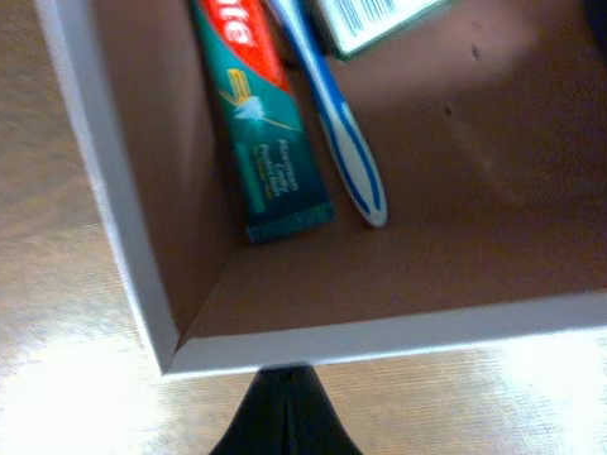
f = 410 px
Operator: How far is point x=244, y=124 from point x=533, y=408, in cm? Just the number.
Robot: 17.7
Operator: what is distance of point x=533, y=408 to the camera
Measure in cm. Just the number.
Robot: 18.7
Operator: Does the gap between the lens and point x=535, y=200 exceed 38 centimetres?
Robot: nope
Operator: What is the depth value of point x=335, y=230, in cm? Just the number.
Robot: 16.2
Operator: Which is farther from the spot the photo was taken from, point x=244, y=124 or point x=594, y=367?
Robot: point x=594, y=367
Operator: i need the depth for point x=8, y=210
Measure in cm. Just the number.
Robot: 17.4
